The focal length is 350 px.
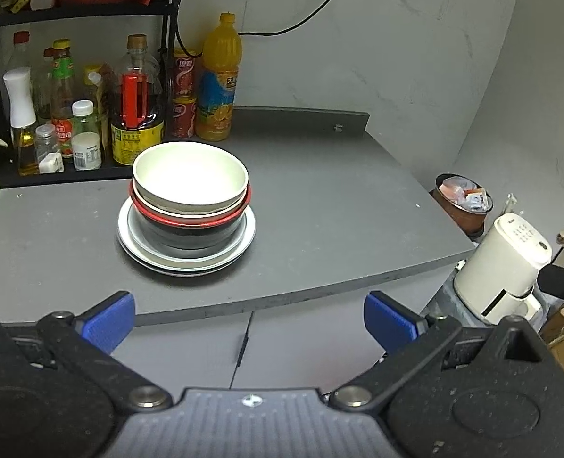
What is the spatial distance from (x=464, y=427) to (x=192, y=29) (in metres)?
0.76

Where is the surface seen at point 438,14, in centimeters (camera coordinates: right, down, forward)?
(45.8, -59.2, 79.1)

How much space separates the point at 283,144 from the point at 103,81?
417 millimetres

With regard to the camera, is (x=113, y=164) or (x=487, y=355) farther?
(x=113, y=164)

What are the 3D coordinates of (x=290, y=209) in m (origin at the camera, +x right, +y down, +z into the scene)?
(0.015, -0.033, 0.619)

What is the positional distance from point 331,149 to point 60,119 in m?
0.60

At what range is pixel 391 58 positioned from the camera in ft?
2.79

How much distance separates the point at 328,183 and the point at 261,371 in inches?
15.88

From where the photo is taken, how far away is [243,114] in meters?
0.81

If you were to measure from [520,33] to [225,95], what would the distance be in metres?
1.04

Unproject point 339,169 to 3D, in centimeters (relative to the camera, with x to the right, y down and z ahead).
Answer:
(12.6, -12.9, 76.1)

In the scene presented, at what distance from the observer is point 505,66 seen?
0.97 metres

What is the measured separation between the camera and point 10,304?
0.35 metres

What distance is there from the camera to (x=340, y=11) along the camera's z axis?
70.7cm

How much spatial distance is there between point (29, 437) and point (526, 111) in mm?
1329

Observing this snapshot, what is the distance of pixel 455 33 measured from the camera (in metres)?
0.86

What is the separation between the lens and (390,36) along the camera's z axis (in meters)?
0.80

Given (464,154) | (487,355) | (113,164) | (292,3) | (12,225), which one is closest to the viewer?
(487,355)

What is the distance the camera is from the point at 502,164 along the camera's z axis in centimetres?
107.9

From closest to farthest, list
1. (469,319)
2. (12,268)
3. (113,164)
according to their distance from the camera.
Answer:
(12,268)
(113,164)
(469,319)

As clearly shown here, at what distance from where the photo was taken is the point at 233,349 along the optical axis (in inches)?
22.36

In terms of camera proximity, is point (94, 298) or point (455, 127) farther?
point (455, 127)

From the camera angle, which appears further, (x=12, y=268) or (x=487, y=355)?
(x=12, y=268)
